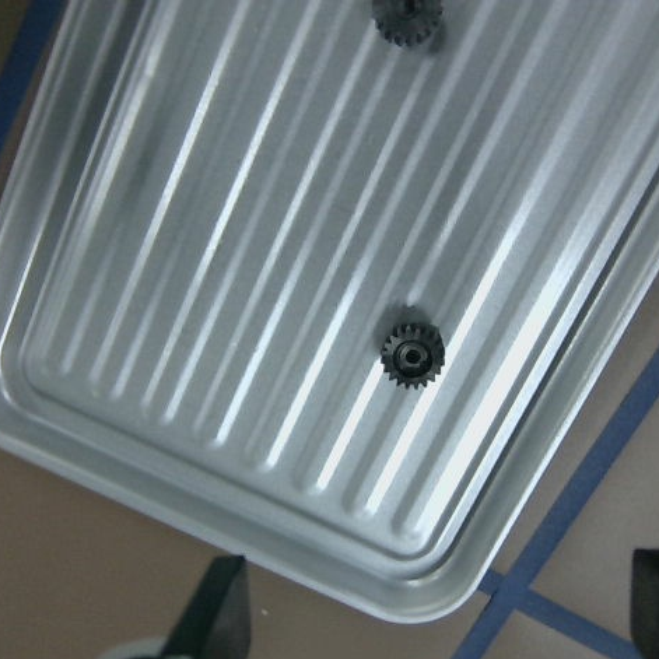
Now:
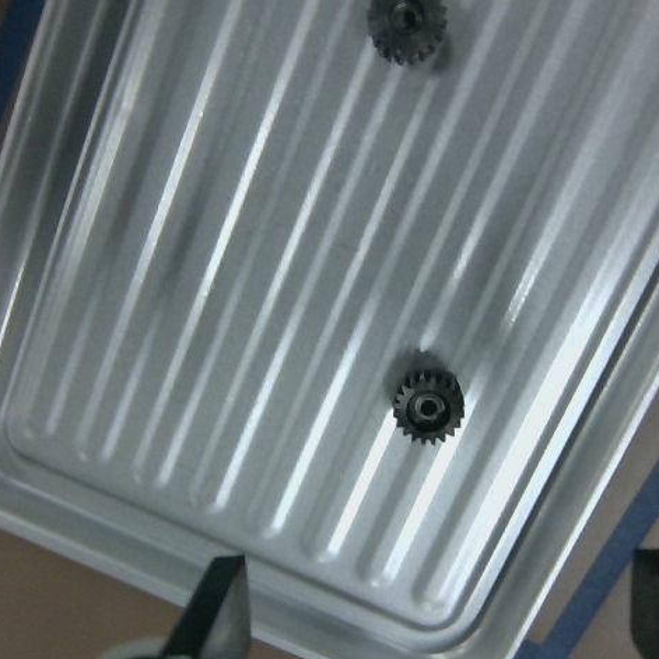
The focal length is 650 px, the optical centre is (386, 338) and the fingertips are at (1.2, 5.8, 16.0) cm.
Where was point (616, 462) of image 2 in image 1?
[577, 410]
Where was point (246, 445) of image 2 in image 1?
[246, 387]
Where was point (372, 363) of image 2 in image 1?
[364, 315]
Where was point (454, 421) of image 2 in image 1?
[435, 368]
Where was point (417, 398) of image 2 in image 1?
[403, 346]
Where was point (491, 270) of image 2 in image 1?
[474, 235]
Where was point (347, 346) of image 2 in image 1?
[342, 299]
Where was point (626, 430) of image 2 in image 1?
[587, 381]
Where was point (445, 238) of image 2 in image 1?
[434, 204]
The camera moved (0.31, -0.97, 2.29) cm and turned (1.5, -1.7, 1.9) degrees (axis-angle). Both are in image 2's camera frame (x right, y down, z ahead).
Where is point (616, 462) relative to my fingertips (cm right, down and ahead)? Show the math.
Same point in image 1: (577, 410)
Lens distortion: small
Corrected for the turn = (577, 410) rotated by (-1.5, 1.7, -1.9) degrees = (601, 421)
Parallax in y = 421 - 462 = -41 px
Pixels from centre = 421 - 338 = 83 px
Depth = (focal length × move down - pixels from centre × move ahead) / parallax = (650 × (-0.97) - 83 × 2.29) / (-41) = (-630.5 - 190.07) / (-41) = -820.57 / (-41) = 20.0 cm
Right of the camera = (x - centre x) × depth / focal length = (616 - 386) × 20.0 / 650 = 7.1 cm
Down from the camera = (y - centre y) × depth / focal length = (462 - 338) × 20.0 / 650 = 3.8 cm
Offset = (right, down, depth) - fingertips = (7.1, 3.8, 20.0) - (1.2, 5.8, 16.0) = (5.9, -2.0, 4.0) cm
Would the fingertips close on that exact spot? no
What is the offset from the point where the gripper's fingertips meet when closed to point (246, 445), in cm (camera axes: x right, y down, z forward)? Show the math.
Same point in image 1: (246, 387)
Lens distortion: small
Corrected for the turn = (246, 387) rotated by (-1.5, 1.7, -1.9) degrees = (268, 408)
Parallax in y = 408 - 445 = -37 px
Pixels from centre = 408 - 338 = 70 px
Depth = (focal length × move down - pixels from centre × move ahead) / parallax = (650 × (-0.97) - 70 × 2.29) / (-37) = (-630.5 - 160.3) / (-37) = -790.8 / (-37) = 21.4 cm
Right of the camera = (x - centre x) × depth / focal length = (246 - 386) × 21.4 / 650 = -4.6 cm
Down from the camera = (y - centre y) × depth / focal length = (445 - 338) × 21.4 / 650 = 3.5 cm
Offset = (right, down, depth) - fingertips = (-4.6, 3.5, 21.4) - (1.2, 5.8, 16.0) = (-5.8, -2.3, 5.4) cm
Would the fingertips close on that exact spot? no
